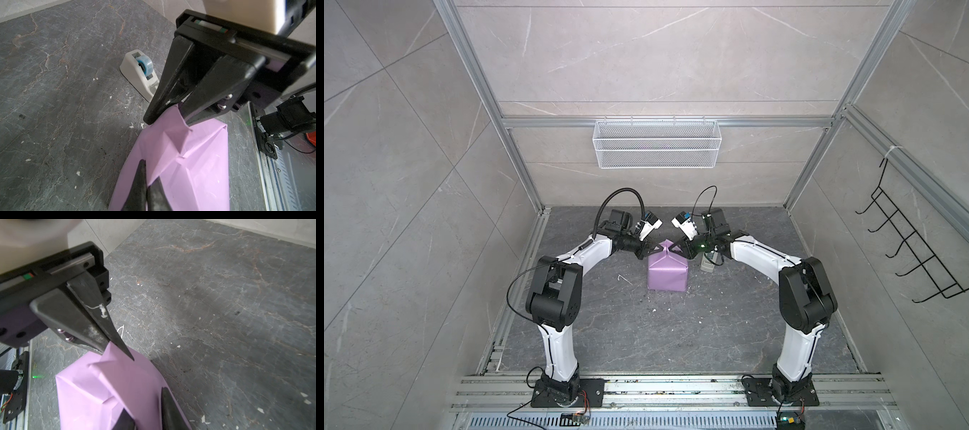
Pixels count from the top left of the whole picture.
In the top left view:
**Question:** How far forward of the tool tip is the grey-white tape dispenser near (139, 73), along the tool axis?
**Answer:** ~20.4 cm.

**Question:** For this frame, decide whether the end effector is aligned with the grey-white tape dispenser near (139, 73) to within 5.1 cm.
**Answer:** Yes.

